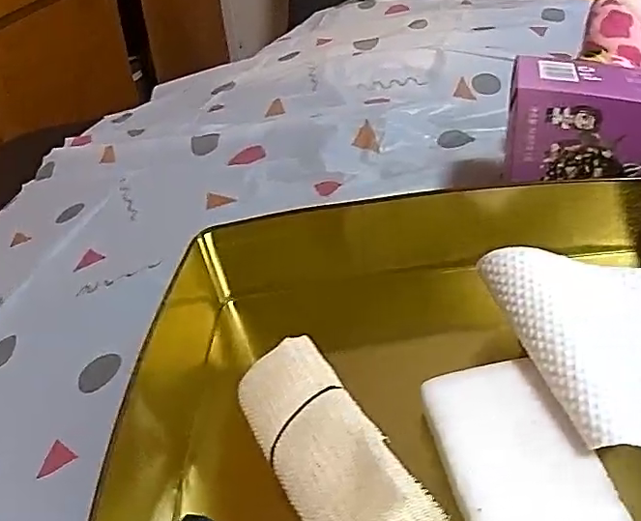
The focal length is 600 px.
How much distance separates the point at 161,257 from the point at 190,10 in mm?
1110

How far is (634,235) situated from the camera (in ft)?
1.01

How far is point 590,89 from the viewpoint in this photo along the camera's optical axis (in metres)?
0.28

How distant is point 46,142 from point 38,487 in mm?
575

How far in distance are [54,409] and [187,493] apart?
0.12m

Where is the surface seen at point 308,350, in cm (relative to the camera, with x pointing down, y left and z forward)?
(3.8, 0.5, 25.2)

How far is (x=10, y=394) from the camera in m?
0.34

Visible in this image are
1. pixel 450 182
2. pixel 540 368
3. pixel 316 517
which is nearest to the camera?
pixel 316 517

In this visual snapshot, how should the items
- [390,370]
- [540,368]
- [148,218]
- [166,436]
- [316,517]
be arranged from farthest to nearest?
[148,218] > [390,370] > [166,436] > [540,368] > [316,517]

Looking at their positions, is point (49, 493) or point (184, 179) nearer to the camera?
point (49, 493)

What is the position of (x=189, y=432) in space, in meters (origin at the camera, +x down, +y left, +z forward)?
(0.080, 0.066, 0.278)

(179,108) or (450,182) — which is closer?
(450,182)

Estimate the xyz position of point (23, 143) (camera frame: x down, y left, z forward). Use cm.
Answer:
(-17.3, 42.8, 75.8)

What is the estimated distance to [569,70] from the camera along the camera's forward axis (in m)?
0.30

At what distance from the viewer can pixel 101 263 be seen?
0.43 meters

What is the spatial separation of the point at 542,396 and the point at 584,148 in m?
0.15

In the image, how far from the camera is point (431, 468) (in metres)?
0.23

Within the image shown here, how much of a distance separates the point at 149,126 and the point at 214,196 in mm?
220

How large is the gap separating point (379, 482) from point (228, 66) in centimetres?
68.2

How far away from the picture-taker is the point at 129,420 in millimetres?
231

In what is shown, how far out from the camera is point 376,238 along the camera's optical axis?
328 millimetres

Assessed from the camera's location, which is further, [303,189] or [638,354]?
[303,189]

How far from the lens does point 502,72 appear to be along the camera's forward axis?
0.58 m
